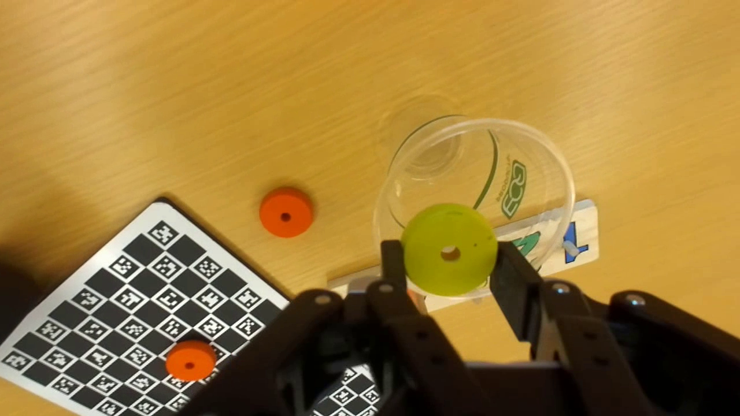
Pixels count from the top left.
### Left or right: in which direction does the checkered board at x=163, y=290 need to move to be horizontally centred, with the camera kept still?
right

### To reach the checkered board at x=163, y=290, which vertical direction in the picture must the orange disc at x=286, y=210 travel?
down

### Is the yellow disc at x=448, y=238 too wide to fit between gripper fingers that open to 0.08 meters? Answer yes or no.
no

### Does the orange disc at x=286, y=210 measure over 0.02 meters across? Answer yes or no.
yes

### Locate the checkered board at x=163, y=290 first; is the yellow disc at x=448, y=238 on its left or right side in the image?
right

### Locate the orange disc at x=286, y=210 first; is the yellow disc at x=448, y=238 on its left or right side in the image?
right

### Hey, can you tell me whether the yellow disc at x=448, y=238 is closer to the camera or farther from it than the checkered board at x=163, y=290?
closer

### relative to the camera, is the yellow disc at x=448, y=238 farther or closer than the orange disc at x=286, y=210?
closer

